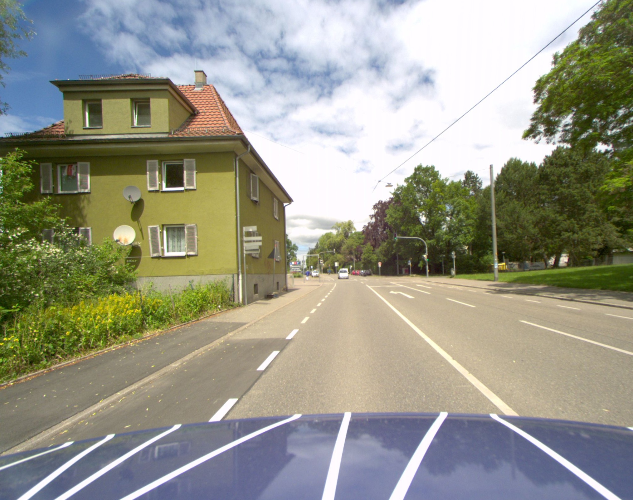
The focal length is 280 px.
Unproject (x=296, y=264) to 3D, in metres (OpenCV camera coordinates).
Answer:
(-3.54, 2.90, 56.76)

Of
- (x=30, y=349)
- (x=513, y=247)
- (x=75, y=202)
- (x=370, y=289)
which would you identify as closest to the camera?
(x=30, y=349)

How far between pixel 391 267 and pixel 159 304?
174 feet

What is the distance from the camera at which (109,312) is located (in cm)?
680

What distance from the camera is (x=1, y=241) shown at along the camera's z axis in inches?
220

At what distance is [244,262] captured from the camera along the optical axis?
1260 centimetres

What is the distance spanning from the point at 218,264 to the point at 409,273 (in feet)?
159

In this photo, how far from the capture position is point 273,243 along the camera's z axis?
18075 mm

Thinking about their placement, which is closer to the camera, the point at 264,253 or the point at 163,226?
the point at 163,226

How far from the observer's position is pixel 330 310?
37.3 ft

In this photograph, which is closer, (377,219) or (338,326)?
(338,326)

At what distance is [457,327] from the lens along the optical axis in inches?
279

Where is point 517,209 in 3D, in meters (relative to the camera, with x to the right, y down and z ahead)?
(25.54, -5.19, 33.69)

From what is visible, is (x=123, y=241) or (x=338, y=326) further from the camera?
(x=123, y=241)

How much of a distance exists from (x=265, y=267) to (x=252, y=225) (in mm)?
2749

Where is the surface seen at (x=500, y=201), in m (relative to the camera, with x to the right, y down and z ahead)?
(25.04, -6.53, 36.42)

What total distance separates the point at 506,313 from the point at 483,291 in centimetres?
974

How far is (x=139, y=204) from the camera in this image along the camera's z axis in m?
12.9

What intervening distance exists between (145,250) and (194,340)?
7.23 metres

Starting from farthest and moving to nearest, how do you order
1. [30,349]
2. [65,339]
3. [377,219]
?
[377,219] > [65,339] > [30,349]

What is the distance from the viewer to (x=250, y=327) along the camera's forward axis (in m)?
8.77

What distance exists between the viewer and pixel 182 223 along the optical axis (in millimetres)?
12615

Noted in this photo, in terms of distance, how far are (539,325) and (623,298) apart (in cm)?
731
